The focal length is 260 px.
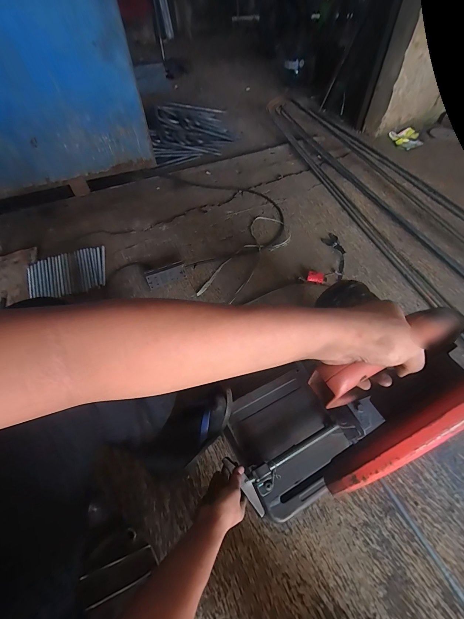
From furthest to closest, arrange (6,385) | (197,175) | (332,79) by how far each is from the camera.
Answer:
1. (332,79)
2. (197,175)
3. (6,385)

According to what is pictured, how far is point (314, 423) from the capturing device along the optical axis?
1.960 ft

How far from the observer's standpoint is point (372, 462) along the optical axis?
11.03 inches

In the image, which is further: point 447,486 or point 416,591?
point 447,486

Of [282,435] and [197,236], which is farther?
[197,236]

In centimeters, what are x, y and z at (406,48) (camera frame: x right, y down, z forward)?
(76.9, -114.7, 116.4)

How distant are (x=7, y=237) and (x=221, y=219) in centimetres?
95.6

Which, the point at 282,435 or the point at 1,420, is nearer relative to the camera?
the point at 1,420

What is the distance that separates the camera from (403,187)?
1.21 metres

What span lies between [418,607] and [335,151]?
5.506ft

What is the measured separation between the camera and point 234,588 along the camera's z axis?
0.51 m

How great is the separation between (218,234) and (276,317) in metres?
0.89

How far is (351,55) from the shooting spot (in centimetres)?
145.7

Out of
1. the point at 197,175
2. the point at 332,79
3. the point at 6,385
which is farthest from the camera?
the point at 332,79

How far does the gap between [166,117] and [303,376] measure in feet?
4.65

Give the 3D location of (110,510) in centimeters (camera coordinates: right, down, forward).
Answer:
(-26.0, 43.0, 56.4)

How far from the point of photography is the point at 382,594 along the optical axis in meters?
0.50

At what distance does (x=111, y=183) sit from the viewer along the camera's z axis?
123.6cm

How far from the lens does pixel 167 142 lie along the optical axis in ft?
4.18

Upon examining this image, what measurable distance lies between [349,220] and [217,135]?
33.08 inches

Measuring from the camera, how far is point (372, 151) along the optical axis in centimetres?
139.7

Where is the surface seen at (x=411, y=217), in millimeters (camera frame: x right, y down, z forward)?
(749, -384, 1104)

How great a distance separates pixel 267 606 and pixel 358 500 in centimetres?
26.7
